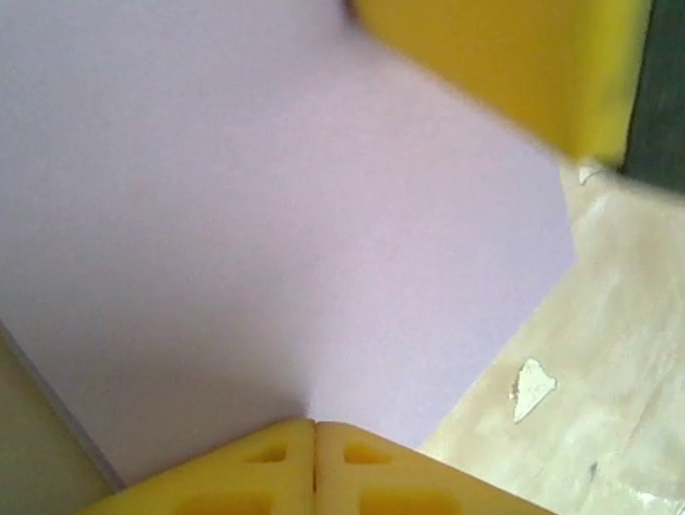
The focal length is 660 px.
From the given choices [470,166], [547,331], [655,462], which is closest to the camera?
[470,166]

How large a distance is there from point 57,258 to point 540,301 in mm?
99

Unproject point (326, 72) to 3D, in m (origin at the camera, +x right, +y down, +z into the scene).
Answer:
(-0.002, -0.025, 0.087)

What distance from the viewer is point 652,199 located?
0.166 meters

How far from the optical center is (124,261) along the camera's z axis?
7.2 centimetres

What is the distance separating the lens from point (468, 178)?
113mm

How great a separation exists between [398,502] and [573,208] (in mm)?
86

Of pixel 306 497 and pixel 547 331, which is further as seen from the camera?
pixel 547 331

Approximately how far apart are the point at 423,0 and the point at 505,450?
96 mm

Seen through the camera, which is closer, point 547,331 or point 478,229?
point 478,229

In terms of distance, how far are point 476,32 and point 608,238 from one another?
96mm

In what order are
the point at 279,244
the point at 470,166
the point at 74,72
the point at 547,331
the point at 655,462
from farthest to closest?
the point at 655,462
the point at 547,331
the point at 470,166
the point at 279,244
the point at 74,72

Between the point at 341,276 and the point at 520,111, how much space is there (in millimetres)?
36

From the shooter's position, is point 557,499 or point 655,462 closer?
point 557,499

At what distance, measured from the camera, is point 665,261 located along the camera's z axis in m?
0.179

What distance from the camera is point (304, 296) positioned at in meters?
0.092

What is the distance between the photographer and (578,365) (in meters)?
0.155

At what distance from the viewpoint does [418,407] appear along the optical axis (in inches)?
4.53

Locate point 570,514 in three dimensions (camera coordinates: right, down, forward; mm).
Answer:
(55, 62, 166)

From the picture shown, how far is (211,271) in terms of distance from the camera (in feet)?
0.264

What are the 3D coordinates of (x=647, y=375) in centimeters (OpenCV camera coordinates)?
(8.3, 3.2, 18.4)

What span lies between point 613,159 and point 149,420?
60mm

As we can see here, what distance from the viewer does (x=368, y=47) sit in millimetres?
91
